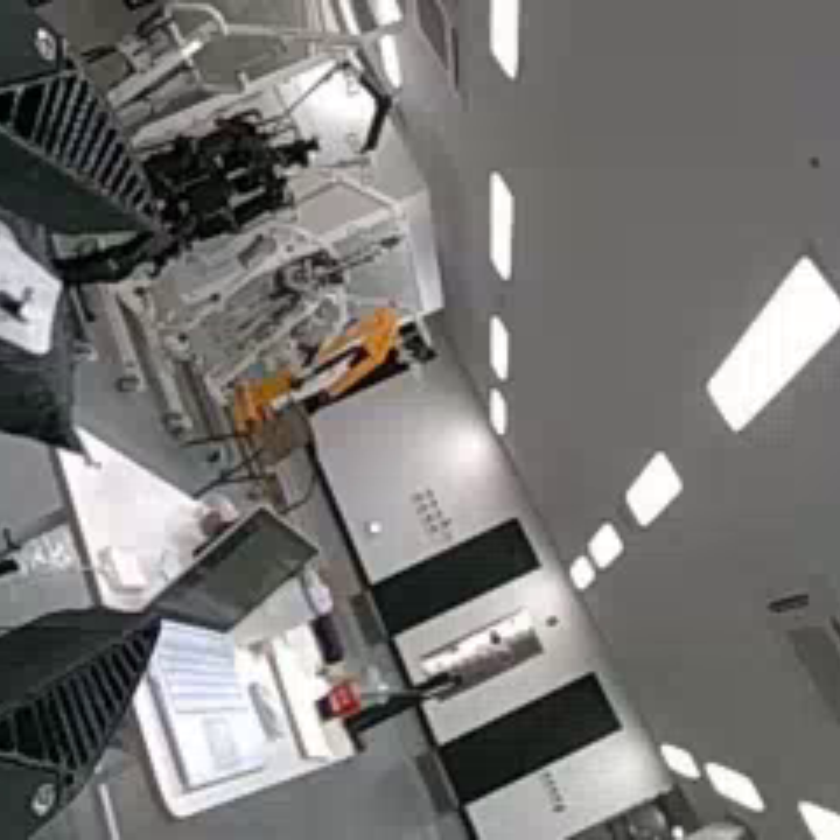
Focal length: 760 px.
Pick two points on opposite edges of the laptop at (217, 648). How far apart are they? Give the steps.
Actual span ≈ 36.5 cm
Endpoints: (185, 780), (252, 512)
Apparent span = √((252 − 185)² + (780 − 512)²) = 276 px
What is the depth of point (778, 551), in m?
3.85
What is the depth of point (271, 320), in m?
5.22
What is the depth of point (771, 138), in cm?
256.0
